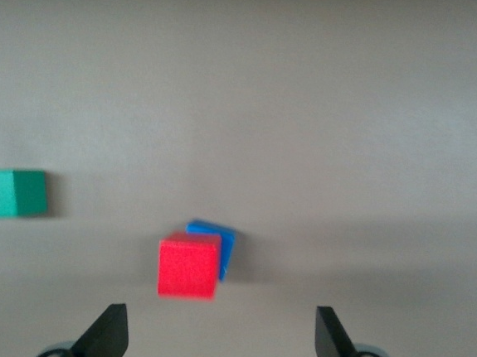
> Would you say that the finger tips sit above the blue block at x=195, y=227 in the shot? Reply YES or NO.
NO
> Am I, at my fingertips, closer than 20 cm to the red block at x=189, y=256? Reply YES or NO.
YES
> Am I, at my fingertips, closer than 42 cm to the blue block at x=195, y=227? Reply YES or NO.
YES
